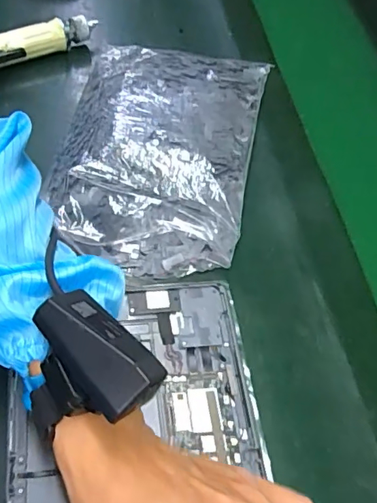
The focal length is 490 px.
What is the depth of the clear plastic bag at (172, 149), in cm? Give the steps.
Endpoints: (178, 50), (136, 281)
Actual size ≈ 22.5 cm
Size in pixels = √((178 - 136)² + (281 - 50)²) = 235 px
Depth = focal length · actual size / size in pixels = 490 · 22.5 / 235 = 46.9 cm
